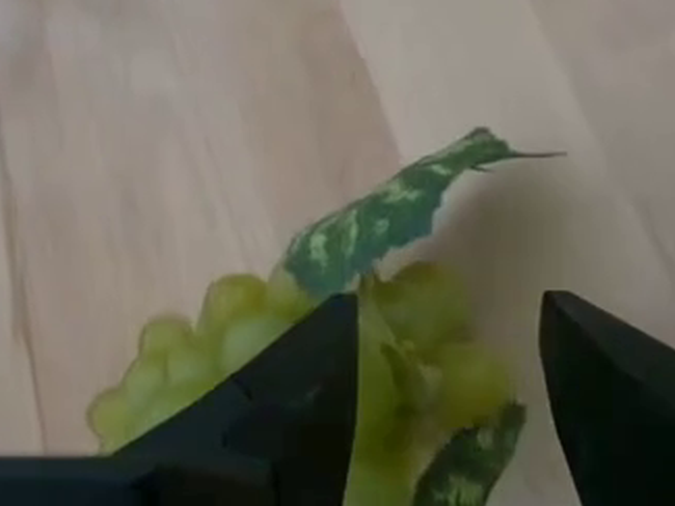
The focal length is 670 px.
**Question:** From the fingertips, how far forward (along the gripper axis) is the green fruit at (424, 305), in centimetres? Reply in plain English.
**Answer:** Looking down the gripper's axis, the fingertips are behind the green fruit at (424, 305) by 1.9 centimetres.

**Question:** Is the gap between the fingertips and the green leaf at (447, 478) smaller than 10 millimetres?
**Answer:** Nope.

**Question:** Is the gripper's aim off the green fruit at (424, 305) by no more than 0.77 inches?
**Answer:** Yep.

